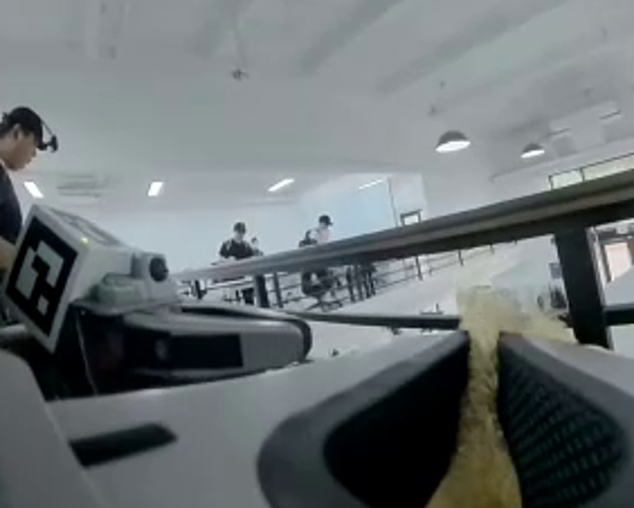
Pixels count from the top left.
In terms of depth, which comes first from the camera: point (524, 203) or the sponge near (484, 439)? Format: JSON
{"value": "sponge near (484, 439)"}
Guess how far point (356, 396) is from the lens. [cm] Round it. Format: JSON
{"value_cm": 8}
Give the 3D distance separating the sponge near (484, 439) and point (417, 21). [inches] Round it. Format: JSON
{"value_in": 178}
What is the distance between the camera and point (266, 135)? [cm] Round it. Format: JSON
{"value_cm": 501}
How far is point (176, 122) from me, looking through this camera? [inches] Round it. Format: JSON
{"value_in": 181}
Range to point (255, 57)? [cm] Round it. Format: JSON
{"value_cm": 432}
